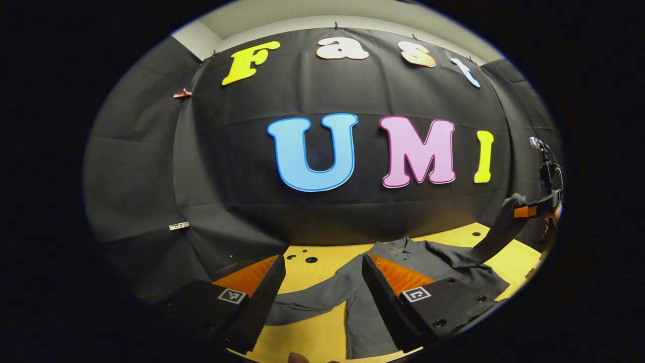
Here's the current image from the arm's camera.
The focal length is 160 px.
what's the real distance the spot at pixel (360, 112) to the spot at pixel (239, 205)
674 mm
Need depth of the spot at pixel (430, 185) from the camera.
582 mm
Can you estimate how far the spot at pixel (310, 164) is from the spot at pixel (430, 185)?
515 mm
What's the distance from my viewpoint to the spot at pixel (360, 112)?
540 mm
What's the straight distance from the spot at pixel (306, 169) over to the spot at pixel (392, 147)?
336 mm
